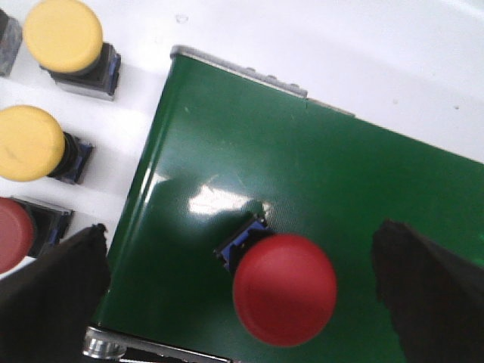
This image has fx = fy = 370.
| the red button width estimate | 41 millimeters |
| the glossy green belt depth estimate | 214 millimeters |
